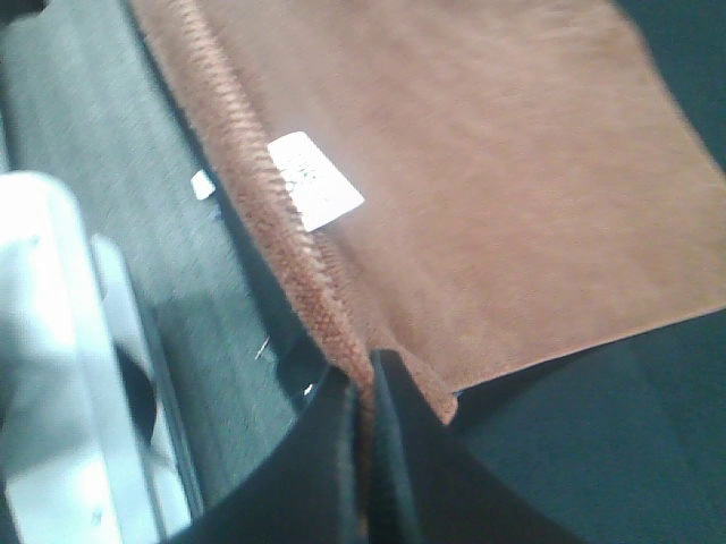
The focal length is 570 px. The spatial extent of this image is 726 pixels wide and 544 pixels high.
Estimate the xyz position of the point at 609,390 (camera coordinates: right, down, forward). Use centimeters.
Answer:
(17.3, 9.7, 40.1)

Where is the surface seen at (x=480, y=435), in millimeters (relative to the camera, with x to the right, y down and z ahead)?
(79, 123, 383)

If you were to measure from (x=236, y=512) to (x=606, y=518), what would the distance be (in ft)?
1.264

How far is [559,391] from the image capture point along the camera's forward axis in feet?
1.303

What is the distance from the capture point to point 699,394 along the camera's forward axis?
0.407 m

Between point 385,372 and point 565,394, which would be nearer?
point 385,372

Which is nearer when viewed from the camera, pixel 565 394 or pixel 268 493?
pixel 268 493

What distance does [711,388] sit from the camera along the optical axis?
409 millimetres

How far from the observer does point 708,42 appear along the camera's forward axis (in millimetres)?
479

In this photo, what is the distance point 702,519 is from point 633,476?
0.175 ft

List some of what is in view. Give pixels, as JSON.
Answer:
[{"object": "white tag", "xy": [315, 178]}]

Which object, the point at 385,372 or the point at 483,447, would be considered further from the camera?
the point at 483,447

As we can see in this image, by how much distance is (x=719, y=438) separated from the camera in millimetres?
398

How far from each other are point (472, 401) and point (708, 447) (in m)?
0.169

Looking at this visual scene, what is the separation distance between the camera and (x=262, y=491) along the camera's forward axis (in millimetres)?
70

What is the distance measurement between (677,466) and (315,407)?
39.0cm

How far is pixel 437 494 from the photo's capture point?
7.0cm

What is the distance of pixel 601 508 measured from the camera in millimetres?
378
